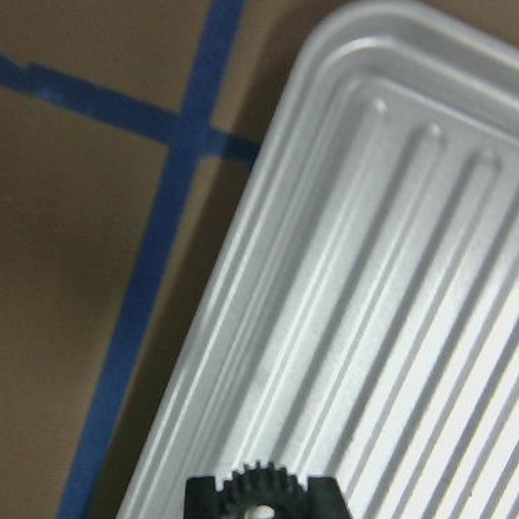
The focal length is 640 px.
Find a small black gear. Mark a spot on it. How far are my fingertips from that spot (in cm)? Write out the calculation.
Where the fingertips would meet: pixel (261, 518), depth ≈ 16.0 cm
Small black gear: pixel (264, 516), depth ≈ 14.8 cm
Ahead = object depth - fingertip depth = 14.8 - 16.0 = -1.2 cm
Right of the fingertips ≈ 0.0 cm
Down from the fingertips ≈ -0.5 cm
Straight-line distance = √(ahead² + right² + down²) = √((-1.2)² + 0.0² + (-0.5)²) = 1.3 cm
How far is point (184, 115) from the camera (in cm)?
20.1
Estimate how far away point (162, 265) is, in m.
0.21
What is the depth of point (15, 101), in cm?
19.7
